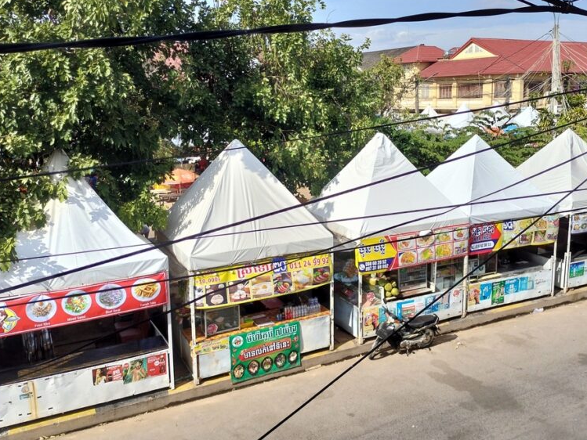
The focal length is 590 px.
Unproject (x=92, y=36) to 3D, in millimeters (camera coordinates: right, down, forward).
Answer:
(-3263, -3001, 9739)

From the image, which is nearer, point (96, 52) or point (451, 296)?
point (96, 52)

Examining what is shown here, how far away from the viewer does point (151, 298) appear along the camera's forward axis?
9.88 metres

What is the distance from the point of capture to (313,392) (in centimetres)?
1067

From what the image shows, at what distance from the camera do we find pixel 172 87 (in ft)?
39.3

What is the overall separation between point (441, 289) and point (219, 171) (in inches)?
226

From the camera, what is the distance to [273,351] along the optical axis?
11167 millimetres

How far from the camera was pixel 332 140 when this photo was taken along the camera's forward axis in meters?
13.8

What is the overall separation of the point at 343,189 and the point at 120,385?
231 inches

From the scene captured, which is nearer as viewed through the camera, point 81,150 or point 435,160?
point 81,150

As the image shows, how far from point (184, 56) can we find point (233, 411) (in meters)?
7.19

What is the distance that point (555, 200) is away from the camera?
14.3 metres

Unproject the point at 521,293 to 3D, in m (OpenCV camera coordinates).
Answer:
(5.59, 1.82, 14.36)

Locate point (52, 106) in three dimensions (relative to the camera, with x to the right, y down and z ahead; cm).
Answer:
(-381, -182, 958)

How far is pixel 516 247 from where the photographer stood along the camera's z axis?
47.1ft

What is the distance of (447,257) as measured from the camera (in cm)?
1272

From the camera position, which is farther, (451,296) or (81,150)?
(451,296)

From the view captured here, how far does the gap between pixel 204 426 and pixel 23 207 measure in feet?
14.6

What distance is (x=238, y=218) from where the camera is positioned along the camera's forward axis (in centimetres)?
1116

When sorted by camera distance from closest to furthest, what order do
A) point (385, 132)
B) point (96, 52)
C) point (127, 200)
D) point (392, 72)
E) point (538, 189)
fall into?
point (96, 52) → point (127, 200) → point (538, 189) → point (385, 132) → point (392, 72)

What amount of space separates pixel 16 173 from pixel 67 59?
2013 mm

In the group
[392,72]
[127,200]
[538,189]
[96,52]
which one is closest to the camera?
[96,52]

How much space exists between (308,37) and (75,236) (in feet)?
22.2
